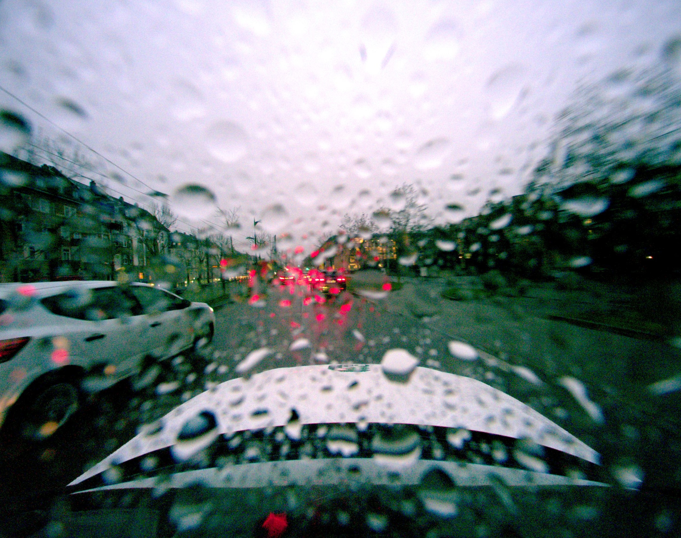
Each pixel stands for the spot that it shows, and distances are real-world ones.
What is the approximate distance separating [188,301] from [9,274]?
48.6 m

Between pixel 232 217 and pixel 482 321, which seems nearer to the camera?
pixel 482 321

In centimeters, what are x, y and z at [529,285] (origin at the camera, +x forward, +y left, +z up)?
(1378, -995, -98)

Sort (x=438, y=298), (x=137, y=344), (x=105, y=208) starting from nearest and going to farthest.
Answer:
(x=137, y=344), (x=105, y=208), (x=438, y=298)

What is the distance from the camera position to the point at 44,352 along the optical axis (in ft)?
7.88

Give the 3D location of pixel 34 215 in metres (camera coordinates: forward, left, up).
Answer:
(14.72, 17.99, 2.96)

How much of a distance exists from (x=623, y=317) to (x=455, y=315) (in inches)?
143

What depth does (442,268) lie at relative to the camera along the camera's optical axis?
32.9 meters

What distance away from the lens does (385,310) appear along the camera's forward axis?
954cm

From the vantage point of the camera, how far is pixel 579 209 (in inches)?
587

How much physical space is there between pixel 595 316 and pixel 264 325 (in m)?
8.45

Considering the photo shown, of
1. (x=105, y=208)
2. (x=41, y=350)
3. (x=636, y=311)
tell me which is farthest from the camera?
(x=105, y=208)

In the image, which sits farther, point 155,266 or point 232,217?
point 155,266

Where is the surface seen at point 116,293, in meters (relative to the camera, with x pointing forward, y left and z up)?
(3.32, 2.98, -0.33)

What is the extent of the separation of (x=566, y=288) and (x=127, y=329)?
50.8 ft

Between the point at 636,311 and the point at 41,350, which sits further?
the point at 636,311

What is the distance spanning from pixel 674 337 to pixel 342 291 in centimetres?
1091

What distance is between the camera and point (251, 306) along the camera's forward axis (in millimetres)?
12094

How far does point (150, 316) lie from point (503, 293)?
12.9m

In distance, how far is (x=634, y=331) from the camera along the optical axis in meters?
4.94

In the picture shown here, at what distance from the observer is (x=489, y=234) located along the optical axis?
21.7 m

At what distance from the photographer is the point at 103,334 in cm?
298

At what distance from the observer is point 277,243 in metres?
41.6
